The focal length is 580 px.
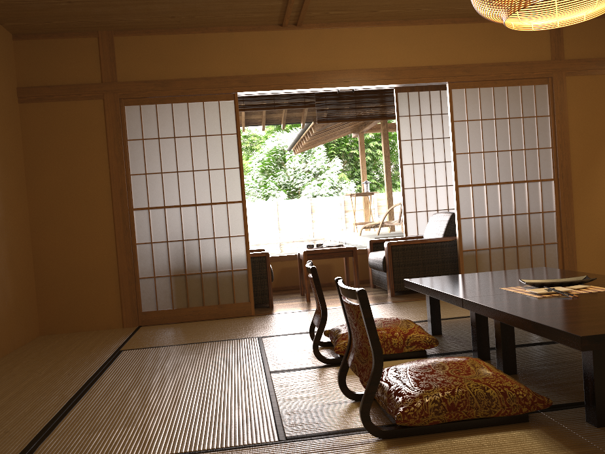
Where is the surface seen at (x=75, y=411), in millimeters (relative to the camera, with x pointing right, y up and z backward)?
(-1052, -854, -2672)

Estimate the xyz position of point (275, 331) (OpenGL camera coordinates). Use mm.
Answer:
(-202, -768, -4251)

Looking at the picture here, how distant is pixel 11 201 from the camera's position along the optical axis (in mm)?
4474

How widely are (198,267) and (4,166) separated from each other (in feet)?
12.2

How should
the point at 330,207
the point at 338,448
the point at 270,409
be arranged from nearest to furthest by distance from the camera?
the point at 338,448, the point at 270,409, the point at 330,207

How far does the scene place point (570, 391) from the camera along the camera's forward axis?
7.95ft

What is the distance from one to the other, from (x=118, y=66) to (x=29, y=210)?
1.42 meters

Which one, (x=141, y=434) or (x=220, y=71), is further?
(x=220, y=71)

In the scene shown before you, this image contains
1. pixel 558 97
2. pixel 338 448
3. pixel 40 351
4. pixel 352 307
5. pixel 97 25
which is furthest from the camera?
pixel 558 97

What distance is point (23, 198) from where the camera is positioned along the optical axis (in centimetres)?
475

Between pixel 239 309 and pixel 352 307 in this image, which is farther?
pixel 239 309

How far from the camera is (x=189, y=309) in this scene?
4997 mm

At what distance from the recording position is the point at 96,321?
4892 millimetres

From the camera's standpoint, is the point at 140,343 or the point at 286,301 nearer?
the point at 140,343

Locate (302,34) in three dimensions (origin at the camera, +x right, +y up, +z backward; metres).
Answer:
(0.00, 1.67, -5.09)

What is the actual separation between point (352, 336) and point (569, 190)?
12.3 ft

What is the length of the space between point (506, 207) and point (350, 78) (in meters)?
4.72

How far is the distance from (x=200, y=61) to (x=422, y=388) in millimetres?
3729

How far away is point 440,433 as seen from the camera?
2079mm

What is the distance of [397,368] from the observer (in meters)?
2.42

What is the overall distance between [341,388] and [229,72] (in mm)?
3328

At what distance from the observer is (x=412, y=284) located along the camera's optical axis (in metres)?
3.69

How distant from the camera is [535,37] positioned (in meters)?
5.34
